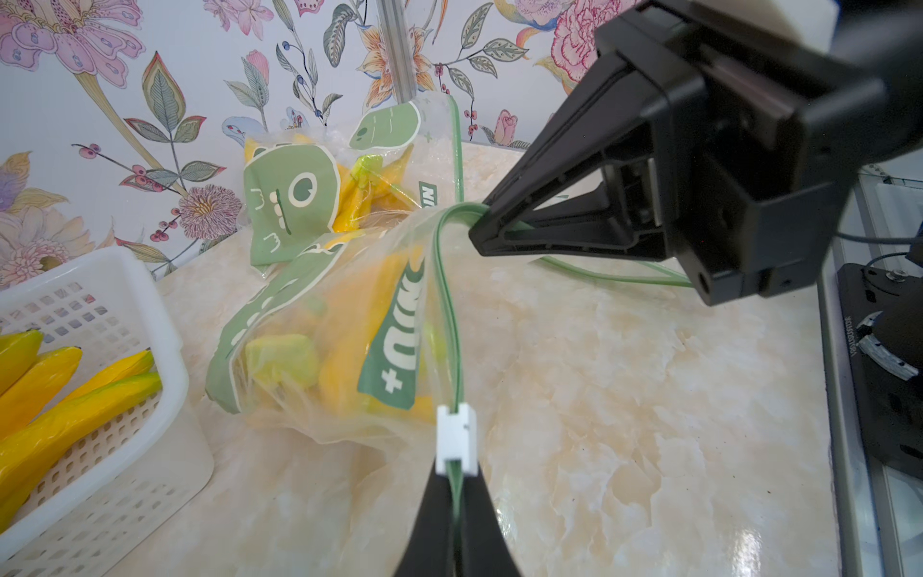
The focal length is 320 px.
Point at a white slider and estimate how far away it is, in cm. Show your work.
Pixel: (455, 440)
Edge pixels: (436, 439), (477, 439)
Size in pixels = 477 - 436 = 41 px
Actual size ~ 1.1 cm
Distance = focal length * actual size / size in pixels = 320 * 1.1 / 41 = 8.6 cm
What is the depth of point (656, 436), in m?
0.243
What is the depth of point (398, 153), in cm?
40.6
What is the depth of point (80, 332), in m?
0.316
